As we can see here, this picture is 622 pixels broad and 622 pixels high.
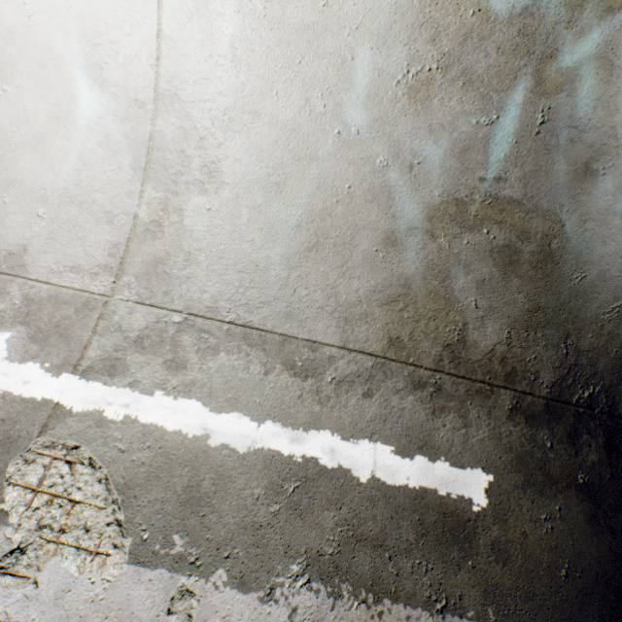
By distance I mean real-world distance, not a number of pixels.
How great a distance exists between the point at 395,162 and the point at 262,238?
0.75 meters

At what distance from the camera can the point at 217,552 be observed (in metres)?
1.17

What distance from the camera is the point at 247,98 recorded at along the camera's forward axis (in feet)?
5.01

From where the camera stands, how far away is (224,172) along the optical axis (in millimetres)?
1589

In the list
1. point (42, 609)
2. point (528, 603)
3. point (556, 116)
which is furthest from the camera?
point (556, 116)

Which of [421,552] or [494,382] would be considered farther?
[494,382]

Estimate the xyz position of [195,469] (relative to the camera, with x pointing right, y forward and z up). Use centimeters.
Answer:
(-48, 128, -66)

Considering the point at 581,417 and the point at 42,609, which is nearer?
the point at 42,609

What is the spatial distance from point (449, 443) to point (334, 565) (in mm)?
687

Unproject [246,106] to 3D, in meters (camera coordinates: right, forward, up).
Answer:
(-0.32, 1.53, 1.01)

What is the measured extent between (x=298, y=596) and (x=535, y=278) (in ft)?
5.75

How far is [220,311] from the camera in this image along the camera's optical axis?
5.03ft

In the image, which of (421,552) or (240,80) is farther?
(240,80)

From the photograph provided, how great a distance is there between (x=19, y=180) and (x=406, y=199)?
2011mm

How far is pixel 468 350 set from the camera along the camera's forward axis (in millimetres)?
1543

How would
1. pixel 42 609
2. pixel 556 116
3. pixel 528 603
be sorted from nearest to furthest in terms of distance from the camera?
pixel 42 609
pixel 528 603
pixel 556 116

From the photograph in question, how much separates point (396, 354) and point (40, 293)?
177cm

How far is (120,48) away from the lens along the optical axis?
1.52 meters

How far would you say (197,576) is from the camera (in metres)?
1.14

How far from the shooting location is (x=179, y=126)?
1575 millimetres

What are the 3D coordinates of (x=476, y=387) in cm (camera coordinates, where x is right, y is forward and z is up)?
(80, 150, -37)

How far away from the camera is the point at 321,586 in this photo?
115 centimetres

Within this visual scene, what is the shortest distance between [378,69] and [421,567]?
7.00 feet
